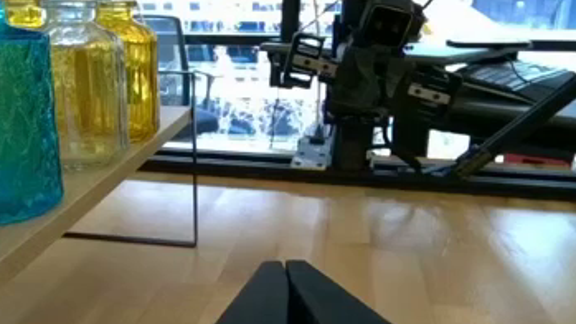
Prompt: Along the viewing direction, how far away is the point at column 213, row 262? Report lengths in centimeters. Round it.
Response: around 52cm

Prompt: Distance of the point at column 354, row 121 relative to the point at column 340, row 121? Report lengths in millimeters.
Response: around 18mm

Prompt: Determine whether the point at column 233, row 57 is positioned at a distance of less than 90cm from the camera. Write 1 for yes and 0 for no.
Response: 0

